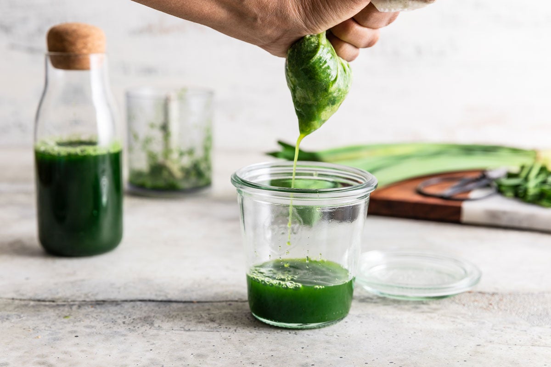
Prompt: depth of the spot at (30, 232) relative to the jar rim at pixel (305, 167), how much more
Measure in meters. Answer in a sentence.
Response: With the jar rim at pixel (305, 167) set to zero depth, the spot at (30, 232) sits at 0.160m.

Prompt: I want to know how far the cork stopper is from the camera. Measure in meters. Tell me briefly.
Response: The cork stopper lies at roughly 0.796m from the camera.

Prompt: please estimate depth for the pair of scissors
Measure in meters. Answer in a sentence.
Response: The camera sees the pair of scissors at a depth of 0.984m.

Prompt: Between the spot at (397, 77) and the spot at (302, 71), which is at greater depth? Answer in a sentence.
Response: Between the spot at (397, 77) and the spot at (302, 71), the object deeper in the scene is the spot at (397, 77).

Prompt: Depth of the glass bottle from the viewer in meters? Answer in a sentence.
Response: The distance between the lens and the glass bottle is 0.815m.

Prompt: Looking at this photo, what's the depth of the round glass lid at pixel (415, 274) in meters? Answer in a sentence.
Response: From the lens, the round glass lid at pixel (415, 274) is about 0.794m away.

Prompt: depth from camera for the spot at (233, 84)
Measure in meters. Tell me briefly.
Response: From the lens, the spot at (233, 84) is about 1.323m away.

